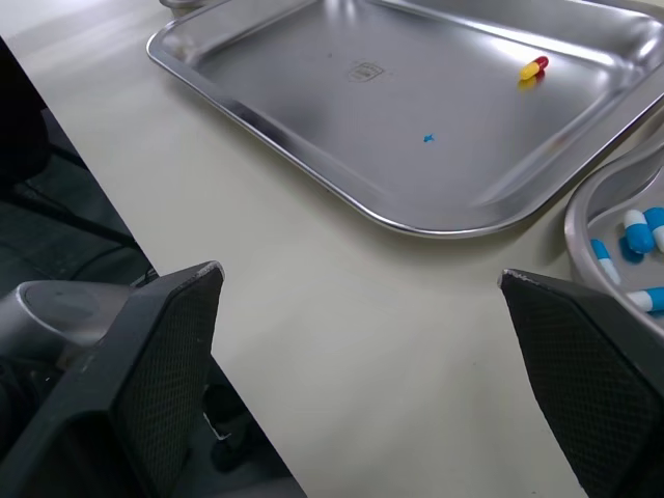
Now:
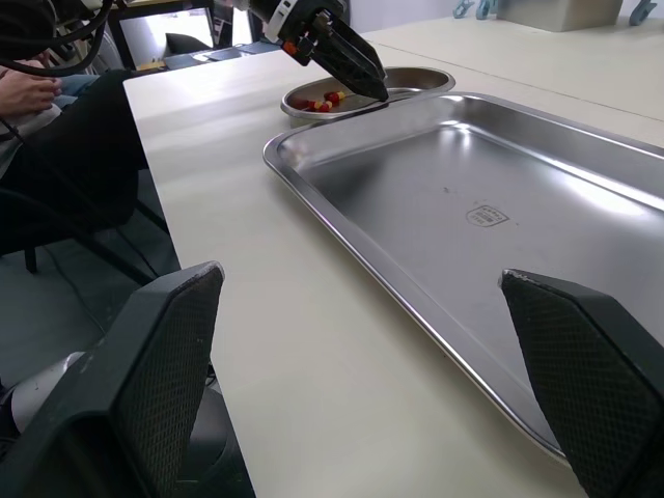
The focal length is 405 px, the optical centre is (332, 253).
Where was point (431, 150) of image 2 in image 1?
[317, 22]
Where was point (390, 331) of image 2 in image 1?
[286, 186]
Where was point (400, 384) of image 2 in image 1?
[297, 223]
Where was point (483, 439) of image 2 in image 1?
[361, 245]
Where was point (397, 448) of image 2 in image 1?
[297, 268]
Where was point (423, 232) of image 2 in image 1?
[311, 99]
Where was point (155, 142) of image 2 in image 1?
[33, 63]
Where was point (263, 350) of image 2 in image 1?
[179, 224]
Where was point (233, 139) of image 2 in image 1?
[119, 45]
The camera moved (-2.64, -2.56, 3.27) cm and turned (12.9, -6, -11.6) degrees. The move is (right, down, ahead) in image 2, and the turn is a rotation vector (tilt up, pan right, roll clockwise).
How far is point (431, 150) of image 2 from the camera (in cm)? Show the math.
Match in image 1: (317, 22)
Lens distortion: small
With the camera's turn undone = (317, 22) rotated by (-12.9, 6, 11.6) degrees = (393, 135)
Disparity in x = 393 - 431 = -38 px
Pixels from centre = 393 - 332 = 61 px
Depth = (focal length · move right - pixels from centre · move ahead) / disparity = (405 · (-2.64) - 61 · 3.27) / (-38) = (-1069.2 - 199.47) / (-38) = -1268.67 / (-38) = 33.4 cm
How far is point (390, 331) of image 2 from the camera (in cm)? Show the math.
Match in image 1: (286, 186)
Lens distortion: small
With the camera's turn undone = (286, 186) rotated by (-12.9, 6, 11.6) degrees = (334, 274)
Disparity in y = 274 - 331 = -57 px
Pixels from centre = 274 - 253 = 21 px
Depth = (focal length · move down - pixels from centre · move ahead) / disparity = (405 · (-2.56) - 21 · 3.27) / (-57) = (-1036.8 - 68.67) / (-57) = -1105.47 / (-57) = 19.4 cm
